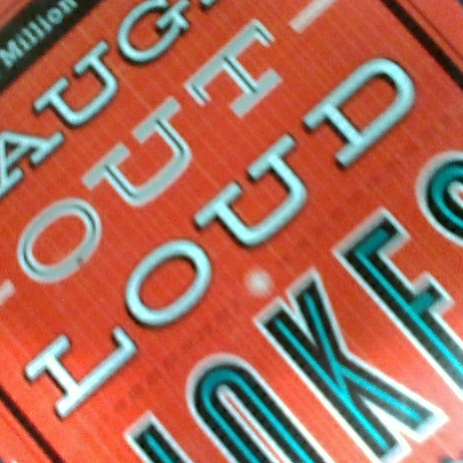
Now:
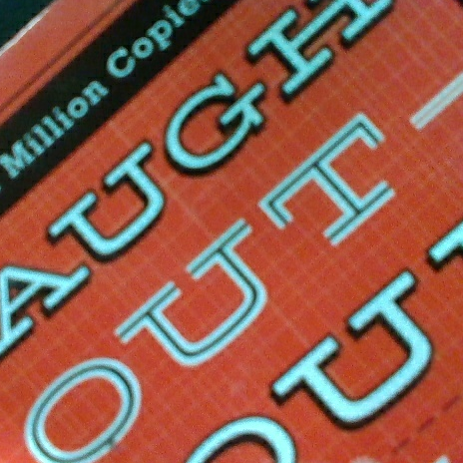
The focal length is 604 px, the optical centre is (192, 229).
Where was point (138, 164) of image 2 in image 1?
[98, 57]
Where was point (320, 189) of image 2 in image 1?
[229, 75]
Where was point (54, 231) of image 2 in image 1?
[38, 106]
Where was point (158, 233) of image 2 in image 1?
[112, 108]
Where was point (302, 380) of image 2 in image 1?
[216, 214]
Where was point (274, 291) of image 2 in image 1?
[196, 151]
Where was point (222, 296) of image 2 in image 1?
[158, 154]
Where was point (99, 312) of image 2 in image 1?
[70, 166]
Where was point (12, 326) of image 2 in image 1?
[8, 176]
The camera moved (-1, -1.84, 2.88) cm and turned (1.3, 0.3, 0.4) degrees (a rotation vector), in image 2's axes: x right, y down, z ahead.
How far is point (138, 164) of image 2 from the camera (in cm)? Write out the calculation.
In image 1: (98, 57)
Lens distortion: small
With the camera's turn undone = (98, 57) rotated by (-1.3, -0.3, -0.4) degrees = (94, 72)
Disparity in y = 72 − 164 = -92 px
Pixels from centre = 72 − 229 = -157 px
Depth = (focal length × move down − pixels from centre × move ahead) ÷ disparity = (604 × (-1.84) − (-157) × 2.88) ÷ (-92) = (-1111.36 − (-452.16)) ÷ (-92) = -659.2 ÷ (-92) = 7.2 cm
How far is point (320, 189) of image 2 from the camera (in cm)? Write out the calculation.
In image 1: (229, 75)
Lens distortion: small
With the camera's turn undone = (229, 75) rotated by (-1.3, -0.3, -0.4) degrees = (225, 89)
Disparity in y = 89 − 189 = -100 px
Pixels from centre = 89 − 229 = -140 px
Depth = (focal length × move down − pixels from centre × move ahead) ÷ disparity = (604 × (-1.84) − (-140) × 2.88) ÷ (-100) = (-1111.36 − (-403.2)) ÷ (-100) = -708.16 ÷ (-100) = 7.1 cm
